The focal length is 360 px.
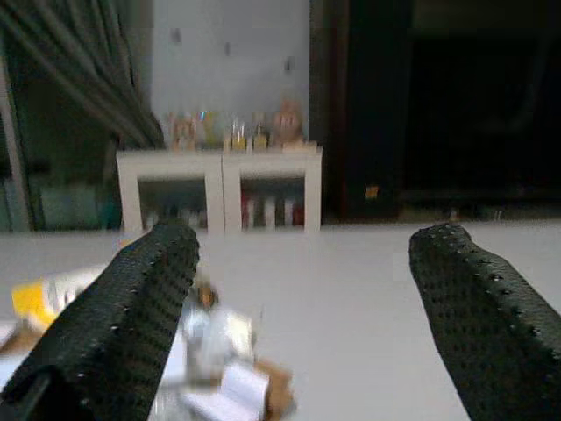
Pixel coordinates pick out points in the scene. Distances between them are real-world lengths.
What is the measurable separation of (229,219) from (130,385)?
1.26 meters

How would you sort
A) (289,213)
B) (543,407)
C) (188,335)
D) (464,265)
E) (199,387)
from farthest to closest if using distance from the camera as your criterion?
(289,213)
(188,335)
(199,387)
(464,265)
(543,407)

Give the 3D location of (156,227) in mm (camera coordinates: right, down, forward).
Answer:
(-32, 6, 92)

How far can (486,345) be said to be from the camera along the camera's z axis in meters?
0.07

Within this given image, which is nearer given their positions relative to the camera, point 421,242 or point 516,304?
point 516,304

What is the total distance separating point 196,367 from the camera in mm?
391

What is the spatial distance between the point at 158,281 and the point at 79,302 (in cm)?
1.6

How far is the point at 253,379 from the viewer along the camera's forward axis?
31.1 cm

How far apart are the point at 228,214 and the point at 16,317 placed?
0.84 meters

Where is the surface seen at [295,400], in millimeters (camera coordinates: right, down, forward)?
(17, 184, 335)

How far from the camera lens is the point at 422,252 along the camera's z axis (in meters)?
0.10

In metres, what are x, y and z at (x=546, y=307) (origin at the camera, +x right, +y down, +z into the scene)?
(0.048, 0.018, 0.063)

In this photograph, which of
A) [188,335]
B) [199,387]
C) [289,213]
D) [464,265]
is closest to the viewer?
[464,265]

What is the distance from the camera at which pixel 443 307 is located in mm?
86

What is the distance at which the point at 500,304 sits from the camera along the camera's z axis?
0.07 metres

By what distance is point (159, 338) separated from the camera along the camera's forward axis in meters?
0.08

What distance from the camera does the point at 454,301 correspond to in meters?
0.08

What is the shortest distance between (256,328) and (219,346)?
7.9cm

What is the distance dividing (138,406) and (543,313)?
0.08m

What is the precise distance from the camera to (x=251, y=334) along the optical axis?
0.41 metres

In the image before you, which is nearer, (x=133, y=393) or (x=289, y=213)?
(x=133, y=393)

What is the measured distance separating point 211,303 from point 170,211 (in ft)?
2.84
